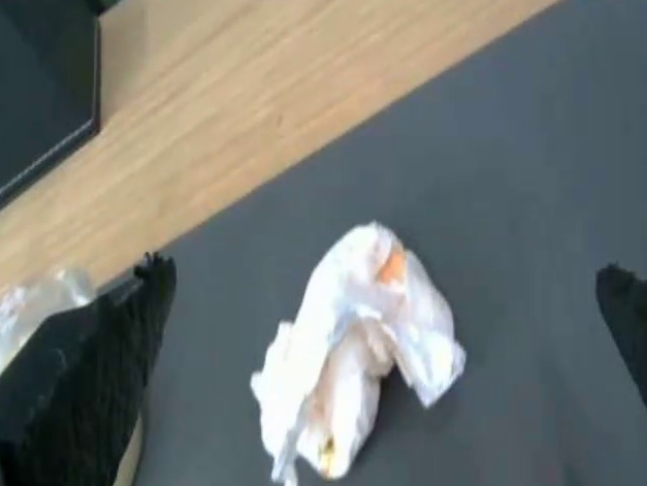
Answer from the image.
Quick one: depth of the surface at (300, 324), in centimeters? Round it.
18 centimeters
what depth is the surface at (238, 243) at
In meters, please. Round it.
0.25 meters
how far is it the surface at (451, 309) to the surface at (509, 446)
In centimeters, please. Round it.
4 centimeters
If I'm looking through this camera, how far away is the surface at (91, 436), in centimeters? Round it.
9 centimeters
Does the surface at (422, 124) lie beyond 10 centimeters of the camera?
Yes
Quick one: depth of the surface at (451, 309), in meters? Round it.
0.19 meters
